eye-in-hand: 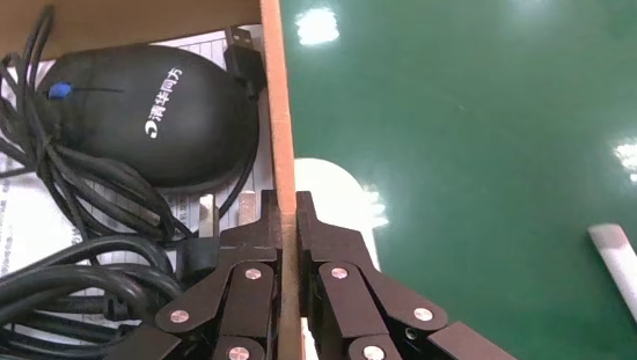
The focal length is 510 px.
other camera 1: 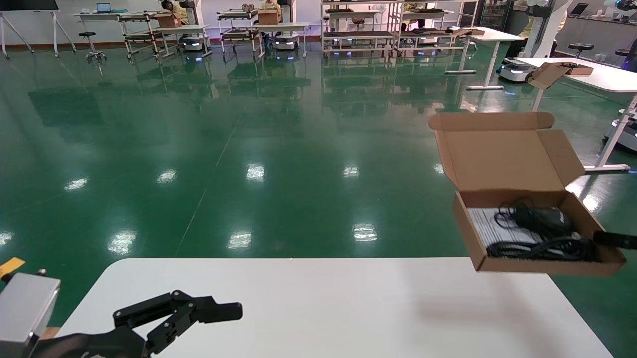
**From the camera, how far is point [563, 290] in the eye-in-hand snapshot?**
86.8 cm

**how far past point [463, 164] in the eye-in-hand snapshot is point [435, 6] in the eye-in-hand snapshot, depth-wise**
18.3 cm

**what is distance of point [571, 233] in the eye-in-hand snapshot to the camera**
91.5 cm

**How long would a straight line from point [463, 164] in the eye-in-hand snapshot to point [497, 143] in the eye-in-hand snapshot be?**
7.9 cm

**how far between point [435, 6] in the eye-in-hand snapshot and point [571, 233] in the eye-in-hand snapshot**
56.2 cm

